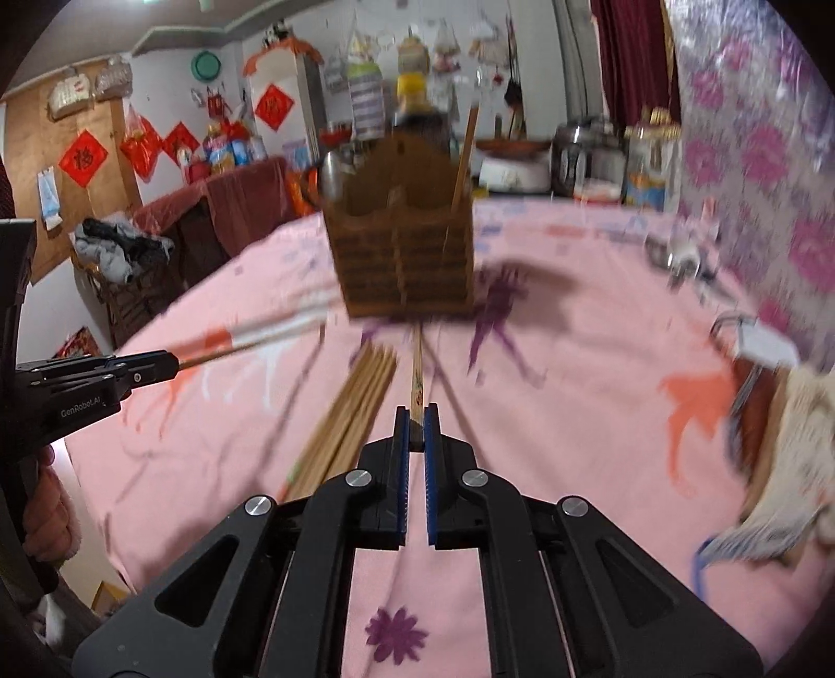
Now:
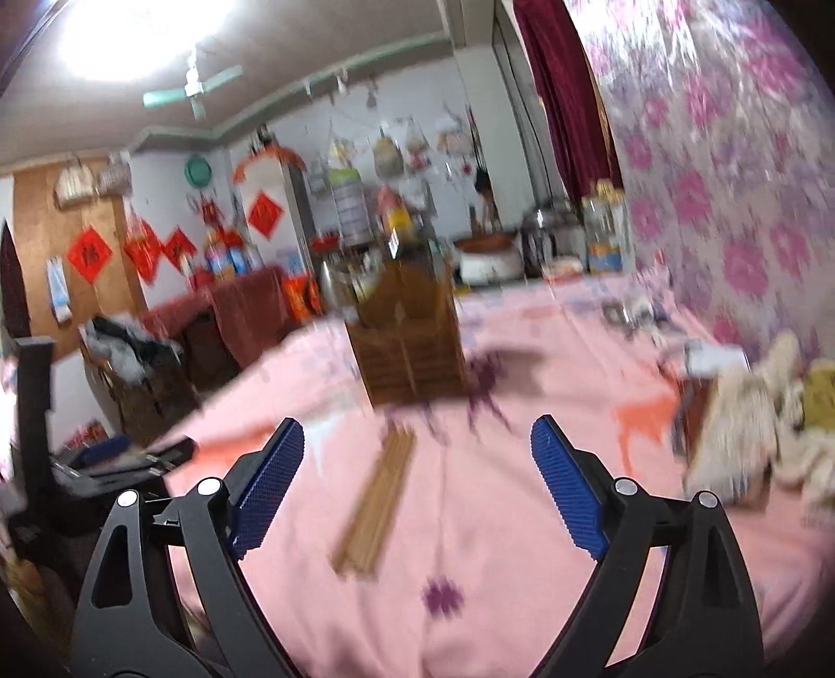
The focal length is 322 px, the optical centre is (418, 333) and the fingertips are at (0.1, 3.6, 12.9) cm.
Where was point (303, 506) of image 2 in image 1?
[236, 441]
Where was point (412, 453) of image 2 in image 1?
[388, 388]
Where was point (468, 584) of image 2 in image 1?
[434, 624]
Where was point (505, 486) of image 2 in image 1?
[511, 466]
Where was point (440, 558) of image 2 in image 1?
[401, 571]
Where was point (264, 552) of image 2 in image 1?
[183, 501]
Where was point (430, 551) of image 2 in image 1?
[389, 561]
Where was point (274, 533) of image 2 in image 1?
[197, 475]
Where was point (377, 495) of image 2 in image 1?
[331, 439]
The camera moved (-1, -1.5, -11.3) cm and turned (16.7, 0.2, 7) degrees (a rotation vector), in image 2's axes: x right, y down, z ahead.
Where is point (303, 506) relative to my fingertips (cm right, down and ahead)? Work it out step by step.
Same point in image 1: (236, 441)
Lens distortion: significant, but it mostly cancels in the depth
Without the rotation = (236, 441) rotated by (-16.7, -0.2, -7) degrees = (226, 588)
Disparity in y = 588 − 506 = 82 px
Pixels from centre = 588 − 333 = 255 px
Depth = (focal length × move down − pixels from centre × move ahead) / disparity = (322 × (-1.5) − 255 × (-11.3)) / 82 = (-483 − (-2881.5)) / 82 = 2398.5 / 82 = 29.2 cm
Right of the camera ≈ -12.3 cm
Down from the camera ≈ 18.5 cm
From the fingertips = (right, down, depth) − fingertips = (-12.3, 18.5, 29.2) − (0.1, 3.6, 12.9) = (-12.4, 14.9, 16.3) cm
Would the fingertips close on that exact spot? no
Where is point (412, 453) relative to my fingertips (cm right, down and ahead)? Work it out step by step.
Same point in image 1: (388, 388)
Lens distortion: too large to triangulate
Depth ≈ 35.4 cm
Right of the camera ≈ -0.7 cm
Down from the camera ≈ 13.9 cm
From the fingertips = (right, down, depth) − fingertips = (-0.7, 13.9, 35.4) − (0.1, 3.6, 12.9) = (-0.8, 10.3, 22.5) cm
Would the fingertips close on that exact spot? no
